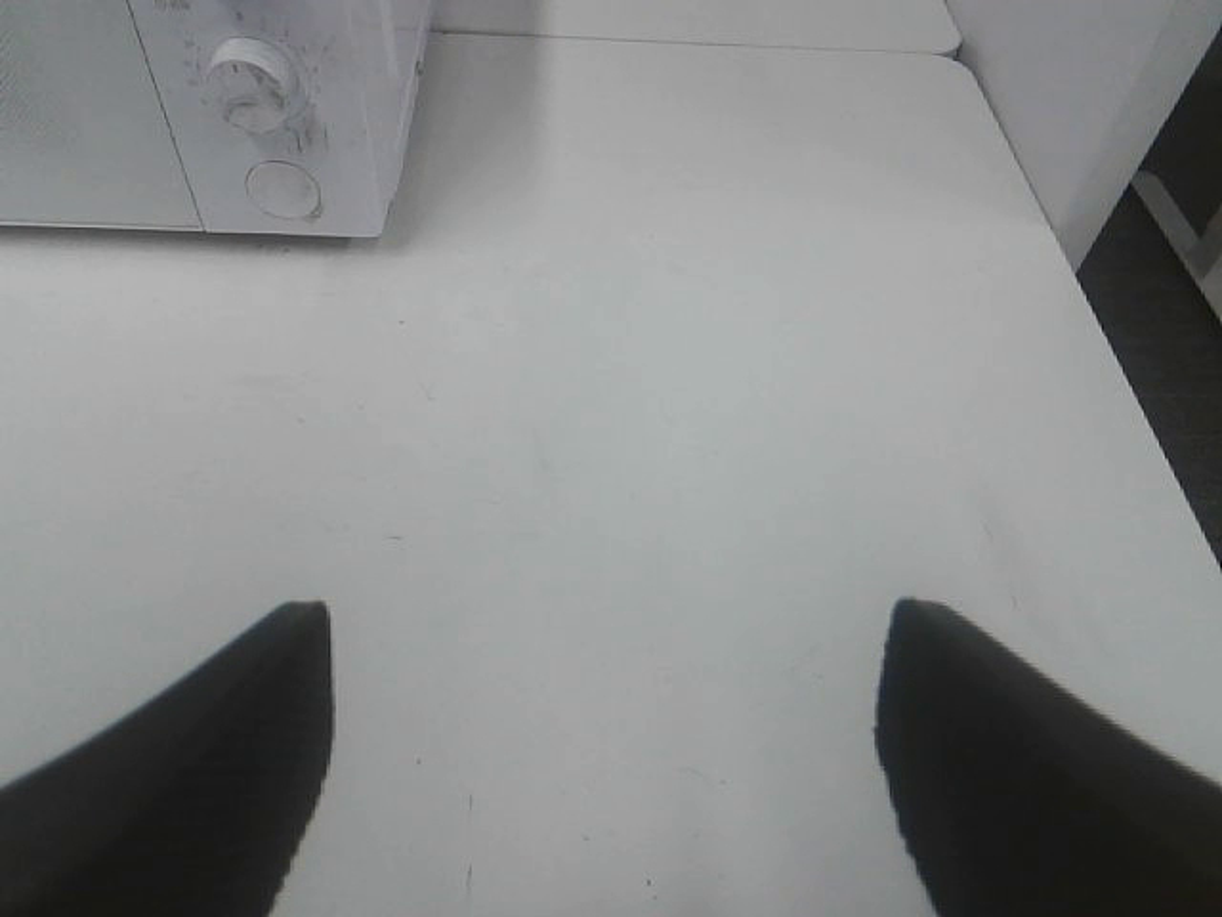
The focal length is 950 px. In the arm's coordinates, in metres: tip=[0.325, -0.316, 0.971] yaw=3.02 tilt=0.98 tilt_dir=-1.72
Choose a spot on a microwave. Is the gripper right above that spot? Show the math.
Microwave: at (212, 134)
Where the gripper would land: below the picture
Offset right in the picture ≈ -0.175 m
Offset up in the picture ≈ 0.333 m
Picture right, in the arm's axes = (cos(yaw), sin(yaw)) = (cos(3.02), sin(3.02)) = (-0.993, 0.121)
Picture up, in the arm's axes = (-sin(yaw), cos(yaw)) = (-0.121, -0.993)
Move = offset right × picture right + offset up × picture up = -0.175 × (-0.993, 0.121) + 0.333 × (-0.121, -0.993) = (0.133, -0.352) m
Target = tip + move = (0.325, -0.316) + (0.133, -0.352) = (0.458, -0.668) m
Length of the move = √(0.133² + (-0.352)²) = 0.376 m
Lined up (within 0.02 m)? 0.376 ≥ 0.02, so no
